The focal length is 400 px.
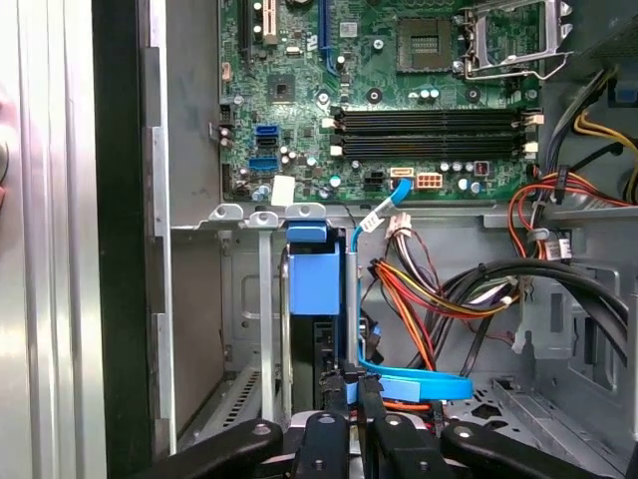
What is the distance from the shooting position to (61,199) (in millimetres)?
336

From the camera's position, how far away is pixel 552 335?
10.34 inches

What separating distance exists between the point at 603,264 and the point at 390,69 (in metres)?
0.199

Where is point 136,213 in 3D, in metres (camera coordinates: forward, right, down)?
(0.156, -0.073, -0.012)

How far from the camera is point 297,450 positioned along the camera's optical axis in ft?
0.329

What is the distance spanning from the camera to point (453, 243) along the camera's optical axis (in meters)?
0.316

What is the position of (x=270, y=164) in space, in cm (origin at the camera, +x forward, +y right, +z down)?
(30.6, -3.7, -6.2)

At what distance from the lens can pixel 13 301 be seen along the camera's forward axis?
34.0 centimetres

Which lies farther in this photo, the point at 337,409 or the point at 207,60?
the point at 207,60

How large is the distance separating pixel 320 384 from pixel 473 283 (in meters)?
0.151

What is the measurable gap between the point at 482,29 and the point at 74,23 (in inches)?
13.09

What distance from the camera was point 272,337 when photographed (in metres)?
0.176

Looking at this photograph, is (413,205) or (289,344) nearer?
(289,344)

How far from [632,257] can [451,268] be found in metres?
0.126

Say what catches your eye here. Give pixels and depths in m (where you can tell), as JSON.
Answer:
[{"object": "disk", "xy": [314, 282], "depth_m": 0.170}, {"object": "blue flat cable", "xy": [414, 381]}]

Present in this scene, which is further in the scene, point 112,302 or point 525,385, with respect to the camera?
point 525,385

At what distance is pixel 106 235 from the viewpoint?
0.513 feet

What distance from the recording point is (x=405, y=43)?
0.986 feet
